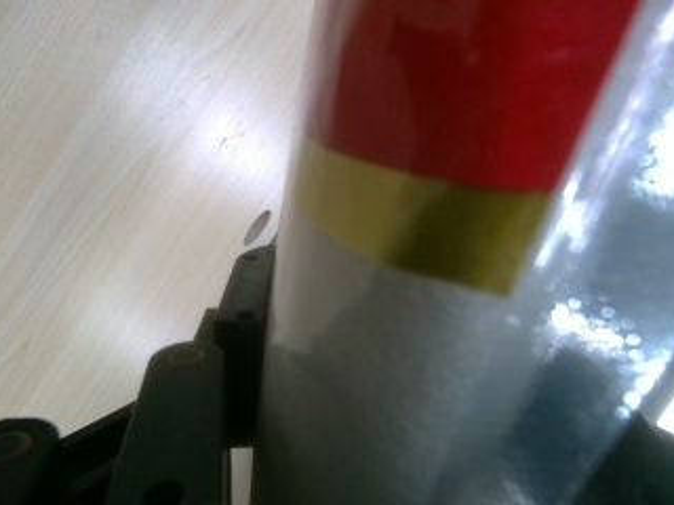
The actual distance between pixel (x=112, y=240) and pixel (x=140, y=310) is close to 6 cm.
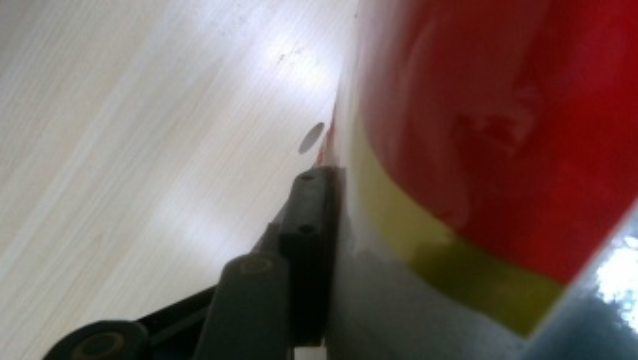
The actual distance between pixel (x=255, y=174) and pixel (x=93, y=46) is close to 20 cm.
